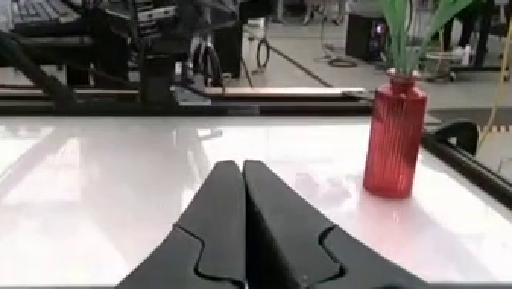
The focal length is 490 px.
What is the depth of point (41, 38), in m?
1.11
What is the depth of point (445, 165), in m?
0.62
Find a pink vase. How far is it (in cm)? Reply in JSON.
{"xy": [394, 130], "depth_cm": 51.0}
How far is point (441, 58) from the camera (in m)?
5.30
